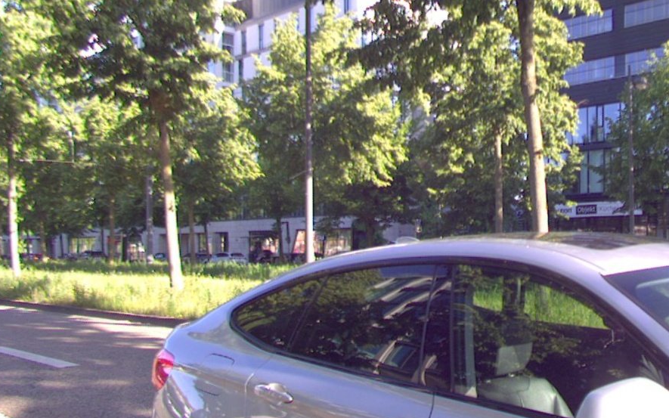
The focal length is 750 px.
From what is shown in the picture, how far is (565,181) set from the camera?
3692 centimetres

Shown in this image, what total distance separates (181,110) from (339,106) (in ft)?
44.1

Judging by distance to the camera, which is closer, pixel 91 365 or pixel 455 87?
pixel 91 365

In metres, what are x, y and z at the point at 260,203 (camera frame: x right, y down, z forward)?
(-5.10, -0.33, 56.38)

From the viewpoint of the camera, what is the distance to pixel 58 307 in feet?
63.1

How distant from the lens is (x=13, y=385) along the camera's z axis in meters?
9.21

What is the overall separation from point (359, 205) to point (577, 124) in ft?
65.1

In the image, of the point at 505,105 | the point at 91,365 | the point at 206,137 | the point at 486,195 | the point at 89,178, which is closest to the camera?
the point at 91,365

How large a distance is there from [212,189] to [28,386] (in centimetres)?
3040

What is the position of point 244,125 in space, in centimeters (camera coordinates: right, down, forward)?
(-362, -340, 3319)

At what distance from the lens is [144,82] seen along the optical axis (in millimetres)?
17142

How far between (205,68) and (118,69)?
200 centimetres

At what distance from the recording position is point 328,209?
51512 millimetres

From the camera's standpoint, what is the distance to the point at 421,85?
473 inches

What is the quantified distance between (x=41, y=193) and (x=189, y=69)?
42252 mm

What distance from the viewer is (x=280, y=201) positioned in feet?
174

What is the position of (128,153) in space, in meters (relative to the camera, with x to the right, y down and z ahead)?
(-11.45, -3.08, 46.19)

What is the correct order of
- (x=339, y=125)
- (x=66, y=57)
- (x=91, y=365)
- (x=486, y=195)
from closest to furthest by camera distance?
1. (x=91, y=365)
2. (x=66, y=57)
3. (x=339, y=125)
4. (x=486, y=195)

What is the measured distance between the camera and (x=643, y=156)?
3061cm

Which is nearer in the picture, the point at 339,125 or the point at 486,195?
the point at 339,125

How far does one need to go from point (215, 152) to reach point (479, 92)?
1795 centimetres

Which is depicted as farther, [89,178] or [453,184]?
[89,178]

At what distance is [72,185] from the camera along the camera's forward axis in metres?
49.2
